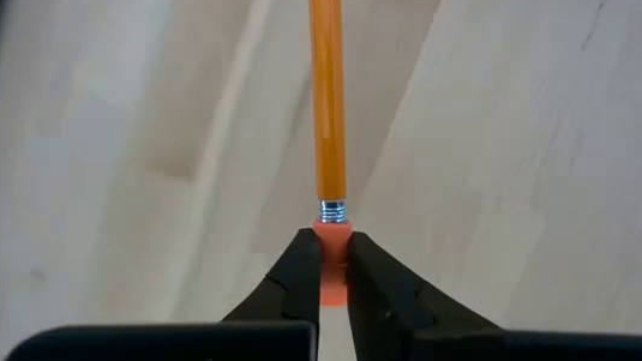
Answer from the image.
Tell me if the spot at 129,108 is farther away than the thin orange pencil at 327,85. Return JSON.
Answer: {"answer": true}
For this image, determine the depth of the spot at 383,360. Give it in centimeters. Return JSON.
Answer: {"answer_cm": 7}
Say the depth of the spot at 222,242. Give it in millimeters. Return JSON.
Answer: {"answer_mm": 225}
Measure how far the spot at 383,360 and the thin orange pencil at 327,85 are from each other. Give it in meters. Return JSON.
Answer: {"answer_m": 0.06}
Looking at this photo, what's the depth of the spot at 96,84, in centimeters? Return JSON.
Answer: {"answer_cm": 22}
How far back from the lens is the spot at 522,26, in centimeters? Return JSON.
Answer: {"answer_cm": 20}
